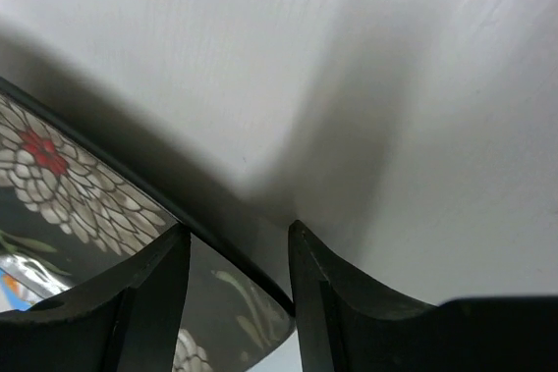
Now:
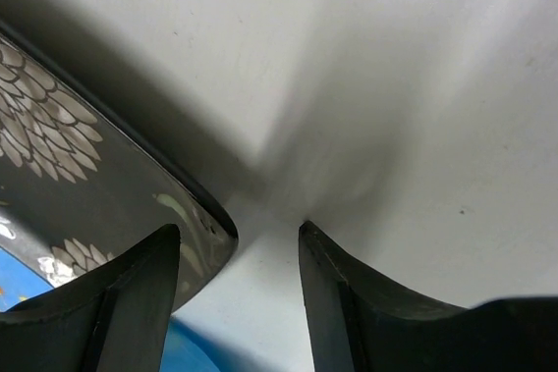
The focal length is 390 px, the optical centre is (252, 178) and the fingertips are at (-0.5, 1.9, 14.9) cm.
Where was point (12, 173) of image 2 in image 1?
[78, 248]
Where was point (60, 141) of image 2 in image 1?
[125, 224]
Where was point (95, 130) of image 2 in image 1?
[159, 216]
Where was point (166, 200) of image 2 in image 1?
[224, 276]
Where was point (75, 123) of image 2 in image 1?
[140, 209]
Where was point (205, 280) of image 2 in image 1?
[265, 352]
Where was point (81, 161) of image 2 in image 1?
[143, 240]
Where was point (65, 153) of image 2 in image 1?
[129, 233]
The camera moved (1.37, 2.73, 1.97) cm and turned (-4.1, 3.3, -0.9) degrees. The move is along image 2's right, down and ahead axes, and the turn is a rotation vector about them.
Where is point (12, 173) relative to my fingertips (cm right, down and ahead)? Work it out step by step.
Match in image 1: (78, 248)
Lens distortion: small
Corrected for the turn = (78, 248) rotated by (4.1, -3.3, 0.9) degrees = (51, 218)
Disparity in y = 218 - 173 = 45 px
Pixels from centre = 218 - 178 = 40 px
Depth = (focal length × move down - pixels from centre × move ahead) / disparity = (390 × 2.73 - 40 × 1.97) / 45 = (1064.7 - 78.8) / 45 = 985.9 / 45 = 21.9 cm
Right of the camera ≈ -13.7 cm
Down from the camera ≈ -0.3 cm
Offset = (right, down, depth) - fingertips = (-13.7, -0.3, 21.9) - (-0.5, 1.9, 14.9) = (-13.2, -2.2, 7.0) cm
Is that point where the fingertips would close? no
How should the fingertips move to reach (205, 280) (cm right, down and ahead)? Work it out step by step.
Match in image 1: (265, 352)
Lens distortion: small
Corrected for the turn = (265, 352) rotated by (4.1, -3.3, 0.9) degrees = (240, 320)
Disparity in y = 320 - 280 = 40 px
Pixels from centre = 320 - 178 = 142 px
Depth = (focal length × move down - pixels from centre × move ahead) / disparity = (390 × 2.73 - 142 × 1.97) / 40 = (1064.7 - 279.74) / 40 = 784.96 / 40 = 19.6 cm
Right of the camera = (x - centre x) × depth / focal length = (205 - 252) × 19.6 / 390 = -2.4 cm
Down from the camera = (y - centre y) × depth / focal length = (280 - 178) × 19.6 / 390 = 5.1 cm
Offset = (right, down, depth) - fingertips = (-2.4, 5.1, 19.6) - (-0.5, 1.9, 14.9) = (-1.9, 3.2, 4.7) cm
Is that point where the fingertips would close? no
